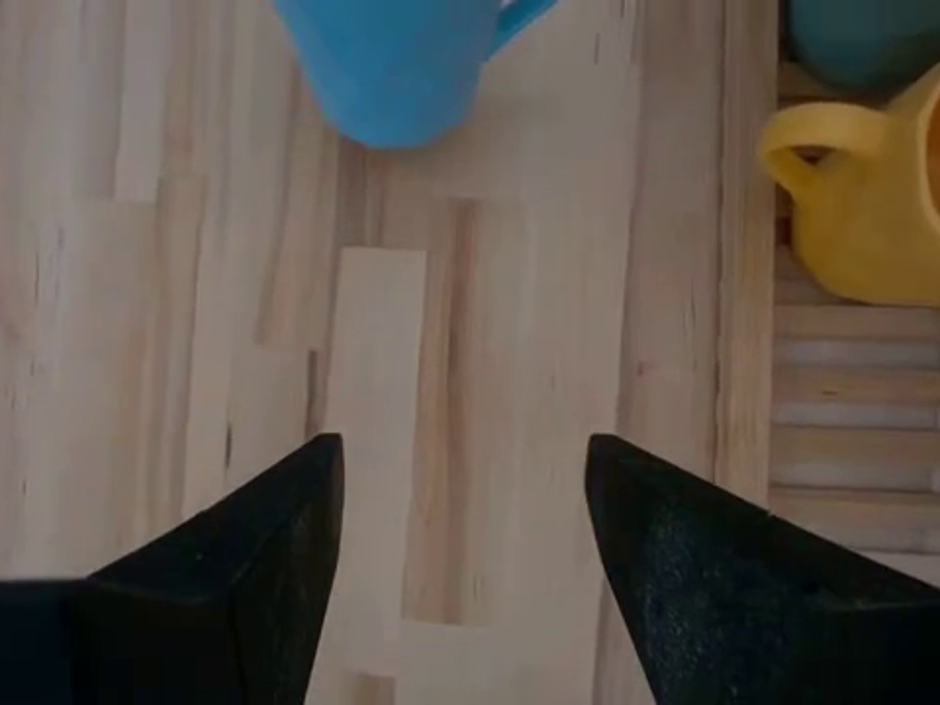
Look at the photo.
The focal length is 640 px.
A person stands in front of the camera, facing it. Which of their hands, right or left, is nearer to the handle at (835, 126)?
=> left
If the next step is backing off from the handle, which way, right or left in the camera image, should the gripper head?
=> left
